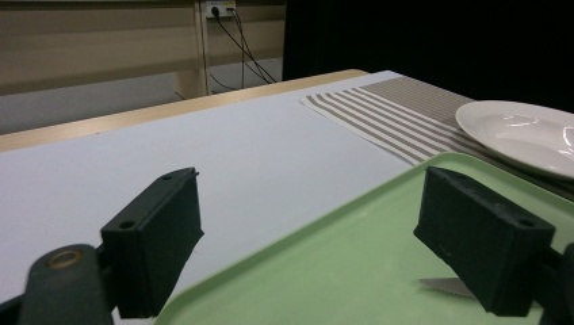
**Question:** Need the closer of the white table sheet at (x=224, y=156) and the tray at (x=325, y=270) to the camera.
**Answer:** The tray is nearer.

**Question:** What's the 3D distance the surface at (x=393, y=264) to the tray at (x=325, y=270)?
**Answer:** Just about 5.5 cm.

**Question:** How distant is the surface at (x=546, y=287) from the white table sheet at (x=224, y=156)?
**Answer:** That's roughly 32.5 cm.

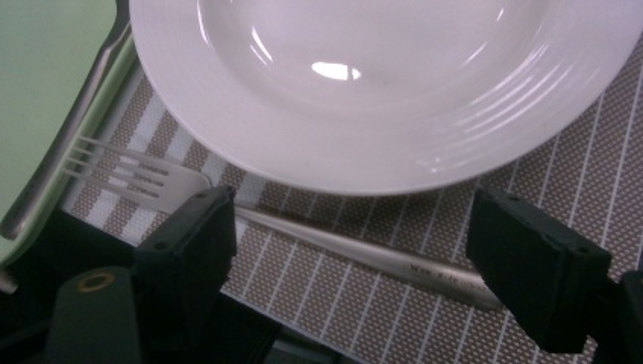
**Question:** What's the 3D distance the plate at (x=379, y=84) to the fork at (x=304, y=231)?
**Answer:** Just about 8.3 cm.

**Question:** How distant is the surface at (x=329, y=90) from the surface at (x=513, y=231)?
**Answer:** That's roughly 11.2 cm.

